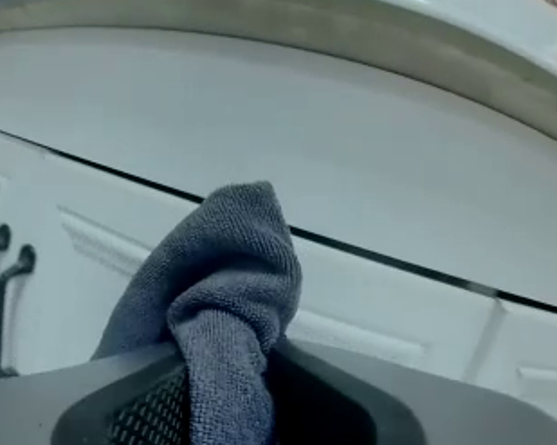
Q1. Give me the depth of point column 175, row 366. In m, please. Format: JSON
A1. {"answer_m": 0.077}

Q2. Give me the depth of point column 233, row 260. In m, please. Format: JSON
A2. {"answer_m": 0.100}

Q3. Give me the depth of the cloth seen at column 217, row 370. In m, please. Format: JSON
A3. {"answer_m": 0.080}

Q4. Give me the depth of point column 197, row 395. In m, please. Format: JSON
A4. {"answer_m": 0.077}

